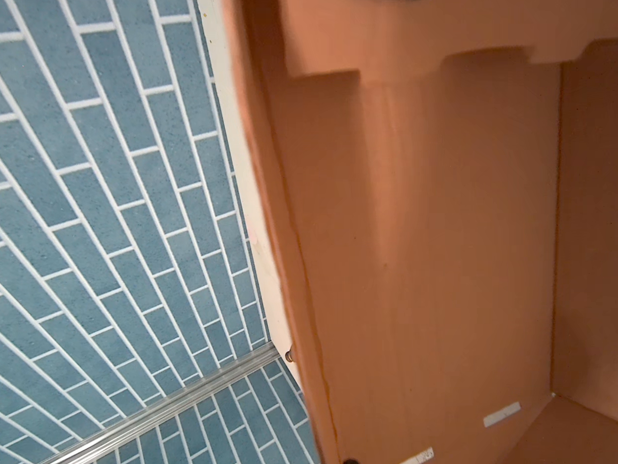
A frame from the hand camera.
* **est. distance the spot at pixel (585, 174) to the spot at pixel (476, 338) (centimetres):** 7
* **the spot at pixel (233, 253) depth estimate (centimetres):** 64
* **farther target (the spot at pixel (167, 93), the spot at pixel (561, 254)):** spot at pixel (167, 93)
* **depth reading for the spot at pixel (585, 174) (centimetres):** 11
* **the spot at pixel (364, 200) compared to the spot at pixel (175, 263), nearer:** spot at pixel (364, 200)
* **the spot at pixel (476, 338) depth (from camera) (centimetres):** 13
